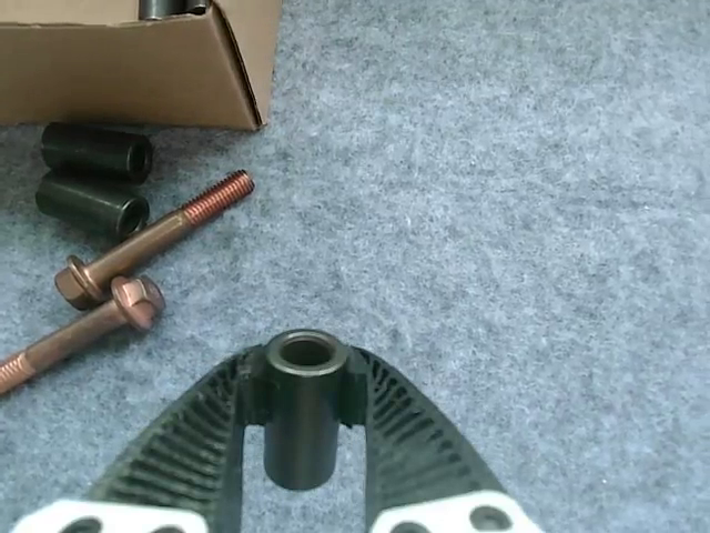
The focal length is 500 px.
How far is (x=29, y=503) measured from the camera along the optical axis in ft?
0.527

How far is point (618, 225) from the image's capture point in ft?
0.601

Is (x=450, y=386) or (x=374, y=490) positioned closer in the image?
(x=374, y=490)

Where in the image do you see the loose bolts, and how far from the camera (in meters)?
[155, 239], 0.176 meters

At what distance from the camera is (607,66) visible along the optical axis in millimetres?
202

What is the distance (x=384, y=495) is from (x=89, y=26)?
0.462ft

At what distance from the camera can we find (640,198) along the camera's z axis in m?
0.186

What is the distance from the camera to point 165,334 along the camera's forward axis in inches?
6.93

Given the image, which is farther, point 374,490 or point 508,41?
point 508,41

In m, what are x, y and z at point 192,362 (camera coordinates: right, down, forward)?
(-0.053, 0.036, 0.173)

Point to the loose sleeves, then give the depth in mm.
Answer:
[98,151], 182 mm

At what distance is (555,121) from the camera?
196mm

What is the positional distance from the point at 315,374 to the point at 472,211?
0.348 ft

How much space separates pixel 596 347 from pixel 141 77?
0.175m

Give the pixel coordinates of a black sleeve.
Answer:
(302, 410)

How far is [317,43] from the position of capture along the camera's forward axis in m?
0.210

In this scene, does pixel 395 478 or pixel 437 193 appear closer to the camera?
pixel 395 478

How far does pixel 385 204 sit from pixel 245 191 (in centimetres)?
5.2

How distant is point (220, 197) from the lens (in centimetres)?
18.3

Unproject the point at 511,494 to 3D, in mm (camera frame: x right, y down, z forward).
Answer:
(52, 74, 159)
